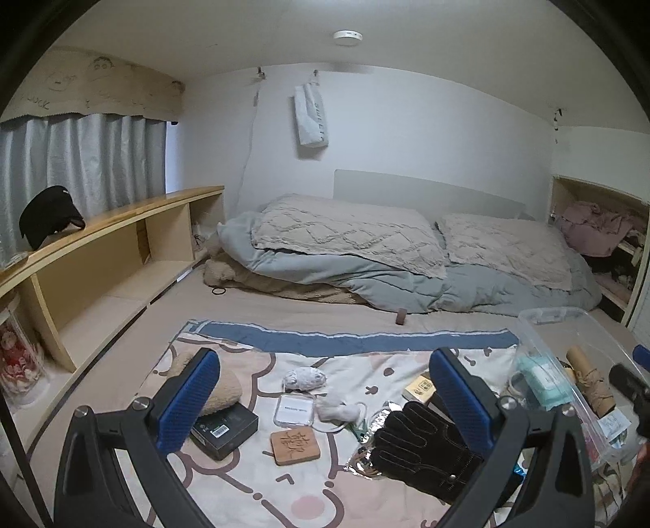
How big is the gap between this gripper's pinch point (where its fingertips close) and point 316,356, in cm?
43.9

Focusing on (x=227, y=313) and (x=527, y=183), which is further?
(x=527, y=183)

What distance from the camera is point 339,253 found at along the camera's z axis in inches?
31.42

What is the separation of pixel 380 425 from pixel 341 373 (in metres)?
0.143

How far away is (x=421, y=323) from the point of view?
0.722 m

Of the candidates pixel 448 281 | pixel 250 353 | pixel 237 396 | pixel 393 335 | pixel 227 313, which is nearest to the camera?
pixel 237 396

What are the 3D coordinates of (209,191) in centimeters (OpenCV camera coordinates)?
(-51.8, -40.3, 101.6)

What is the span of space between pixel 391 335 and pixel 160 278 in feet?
2.695

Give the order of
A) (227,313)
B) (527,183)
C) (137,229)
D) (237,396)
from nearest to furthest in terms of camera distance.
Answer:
(237,396), (227,313), (137,229), (527,183)

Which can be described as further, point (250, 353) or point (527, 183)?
point (527, 183)

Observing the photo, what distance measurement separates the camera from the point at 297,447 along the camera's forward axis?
1.120ft

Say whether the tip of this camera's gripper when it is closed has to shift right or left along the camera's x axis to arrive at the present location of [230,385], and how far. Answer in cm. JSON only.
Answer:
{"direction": "left", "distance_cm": 15.0}

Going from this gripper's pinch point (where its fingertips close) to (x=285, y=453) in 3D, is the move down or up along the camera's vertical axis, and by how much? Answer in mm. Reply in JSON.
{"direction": "down", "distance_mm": 247}

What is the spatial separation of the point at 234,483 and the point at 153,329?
0.478 m

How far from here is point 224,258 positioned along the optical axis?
811 millimetres

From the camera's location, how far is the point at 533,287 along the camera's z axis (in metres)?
0.760

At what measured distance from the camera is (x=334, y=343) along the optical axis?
605 millimetres

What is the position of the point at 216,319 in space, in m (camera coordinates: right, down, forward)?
(-0.301, 0.116, 0.661)

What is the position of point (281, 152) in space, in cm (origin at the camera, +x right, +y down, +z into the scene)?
(-19.8, -60.6, 108.0)

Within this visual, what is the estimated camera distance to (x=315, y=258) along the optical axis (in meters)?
0.786

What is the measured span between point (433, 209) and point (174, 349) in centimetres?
122.3

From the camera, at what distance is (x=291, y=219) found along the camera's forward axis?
2.774ft

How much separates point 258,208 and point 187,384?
1.211m

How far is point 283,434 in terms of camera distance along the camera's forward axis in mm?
364

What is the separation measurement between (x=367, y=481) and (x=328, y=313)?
515 millimetres

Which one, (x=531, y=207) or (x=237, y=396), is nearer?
(x=237, y=396)

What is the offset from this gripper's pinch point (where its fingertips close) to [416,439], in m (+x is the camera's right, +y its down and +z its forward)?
(0.150, 0.222, 0.189)
